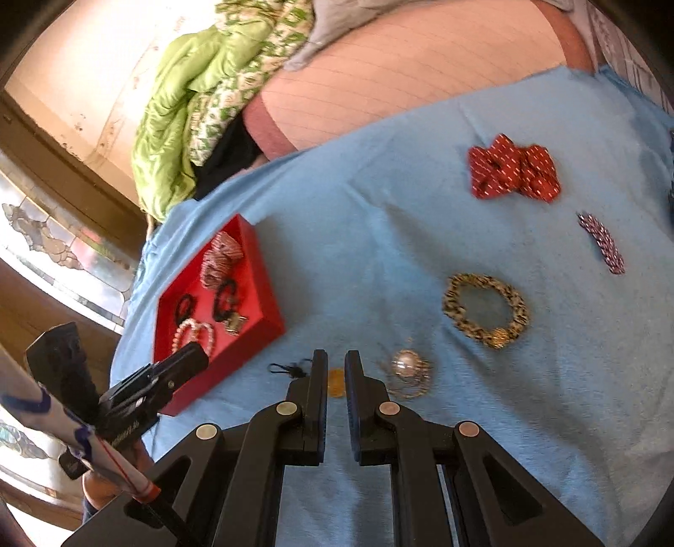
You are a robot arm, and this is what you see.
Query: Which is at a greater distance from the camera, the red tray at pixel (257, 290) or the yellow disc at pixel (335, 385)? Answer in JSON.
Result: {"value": "red tray"}
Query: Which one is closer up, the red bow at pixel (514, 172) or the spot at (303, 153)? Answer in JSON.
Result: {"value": "red bow at pixel (514, 172)"}
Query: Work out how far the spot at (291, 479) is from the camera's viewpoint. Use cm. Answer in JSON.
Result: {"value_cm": 17.1}
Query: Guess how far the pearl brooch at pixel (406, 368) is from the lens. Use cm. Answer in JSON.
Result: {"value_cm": 17.4}
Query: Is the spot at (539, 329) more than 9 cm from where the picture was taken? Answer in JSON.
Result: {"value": true}
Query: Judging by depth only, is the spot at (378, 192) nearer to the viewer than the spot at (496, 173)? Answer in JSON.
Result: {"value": false}
